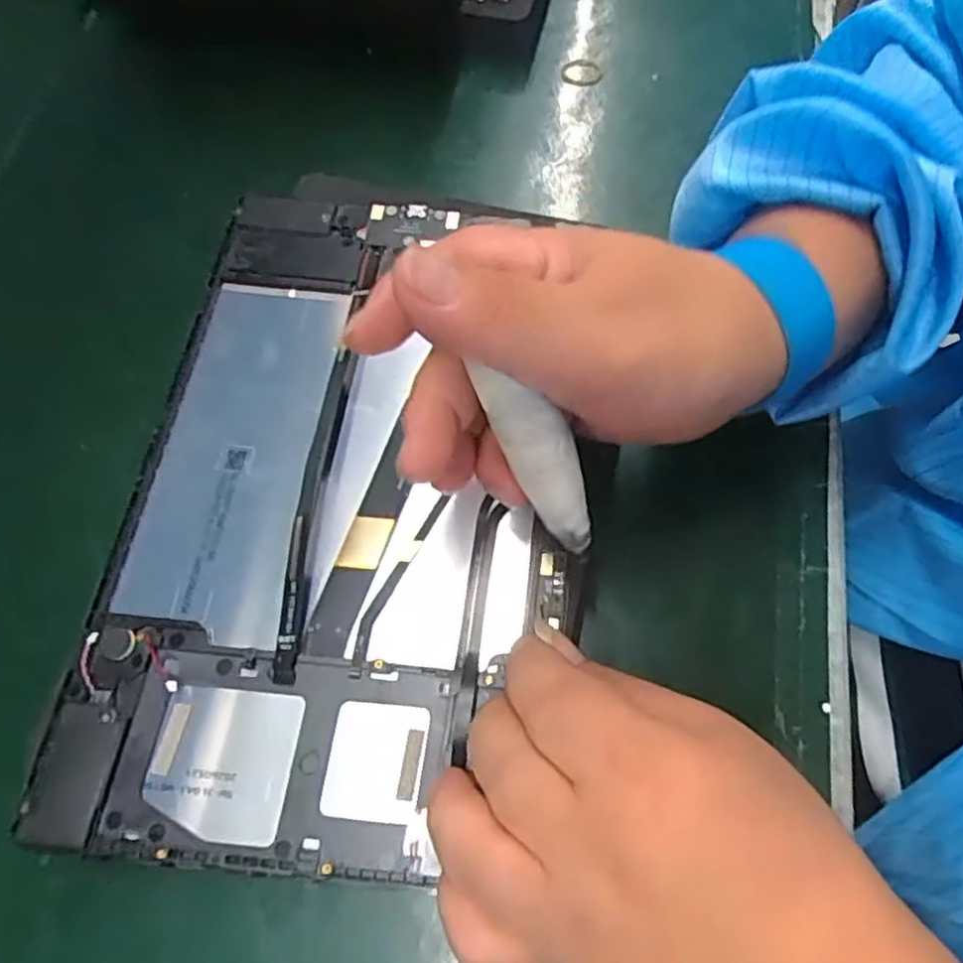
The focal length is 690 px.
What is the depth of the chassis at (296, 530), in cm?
23.9
